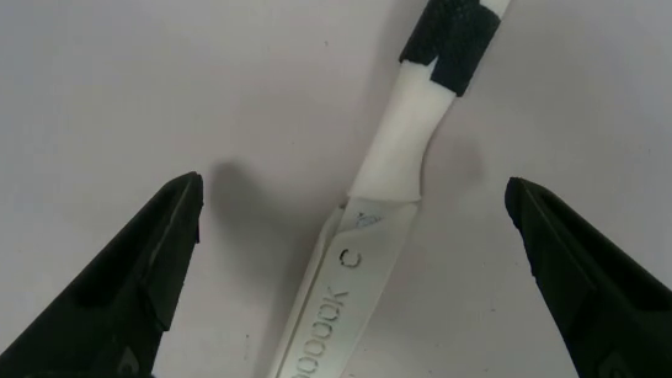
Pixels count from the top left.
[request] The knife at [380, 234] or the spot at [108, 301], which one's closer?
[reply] The spot at [108, 301] is nearer.
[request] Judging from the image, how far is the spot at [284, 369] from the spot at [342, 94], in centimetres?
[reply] approx 11.1 cm
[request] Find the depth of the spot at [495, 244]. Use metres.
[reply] Close to 0.164 m.
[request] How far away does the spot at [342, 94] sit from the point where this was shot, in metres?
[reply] Roughly 0.154 m.
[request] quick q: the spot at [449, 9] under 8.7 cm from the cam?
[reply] No
